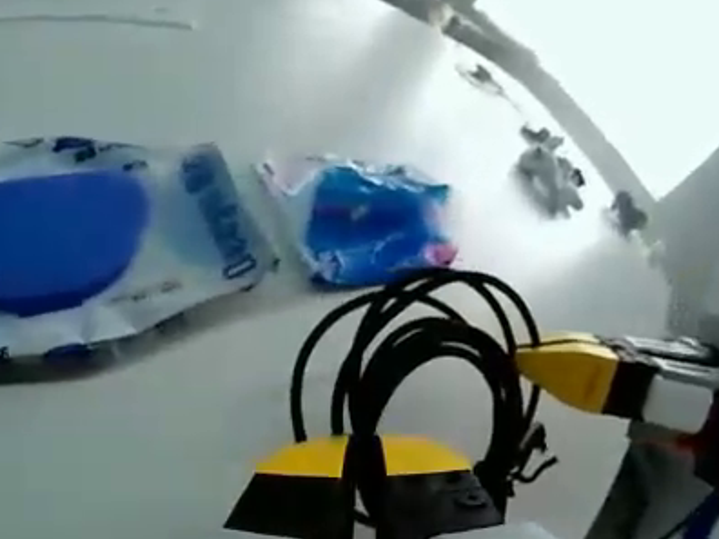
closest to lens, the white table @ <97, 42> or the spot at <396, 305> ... The spot at <396, 305>.
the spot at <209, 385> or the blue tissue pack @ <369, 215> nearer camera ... The spot at <209, 385>.
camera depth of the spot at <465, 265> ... 12.6 in.
